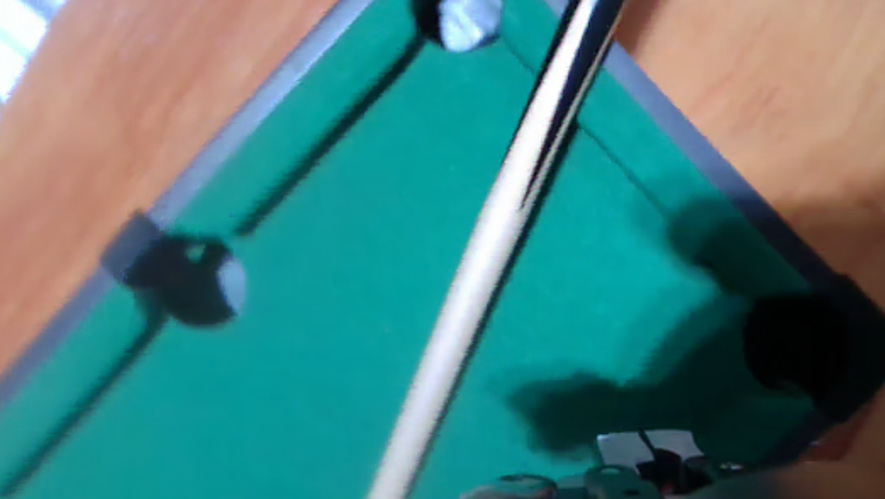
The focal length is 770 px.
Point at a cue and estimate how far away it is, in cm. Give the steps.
Position in the image: (472, 311)
Edges: (466, 246), (508, 264)
Apparent size = sqrt((508 - 466)**2 + (264 - 246)**2) = 46 px
True size ~ 1.7 cm
Distance from the camera = focal length * true size / apparent size = 770 * 1.7 / 46 = 28.5 cm
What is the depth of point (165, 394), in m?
0.304
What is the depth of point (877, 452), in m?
0.350
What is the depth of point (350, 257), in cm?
29.7
